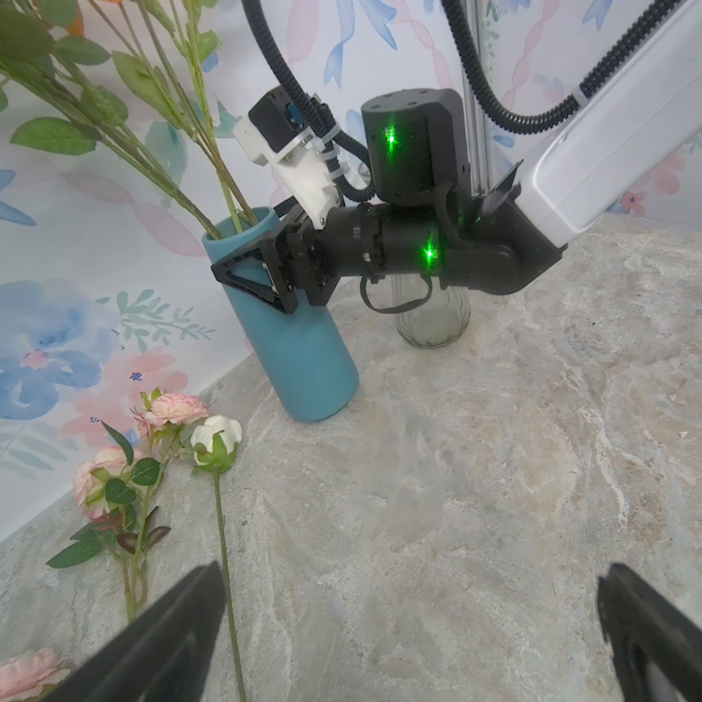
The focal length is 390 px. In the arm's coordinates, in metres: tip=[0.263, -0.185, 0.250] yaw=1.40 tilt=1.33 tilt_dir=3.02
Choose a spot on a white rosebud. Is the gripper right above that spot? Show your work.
White rosebud: at (218, 440)
Spot straight below the gripper: below the image
Gap right in the image ≈ -0.259 m
Gap up in the image ≈ 0.243 m
Image right, in the arm's axes = (cos(yaw), sin(yaw)) = (cos(1.40), sin(1.40)) = (0.170, 0.985)
Image up, in the arm's axes = (-sin(yaw), cos(yaw)) = (-0.985, 0.170)
Move = gap right × image right + gap up × image up = -0.259 × (0.170, 0.985) + 0.243 × (-0.985, 0.170) = (-0.283, -0.214) m
New position = tip + move = (0.263, -0.185) + (-0.283, -0.214) = (-0.020, -0.399) m
Distance to move = √((-0.283)² + (-0.214)²) = 0.355 m
Lined up (within 0.02 m)? 0.355 ≥ 0.02, so no
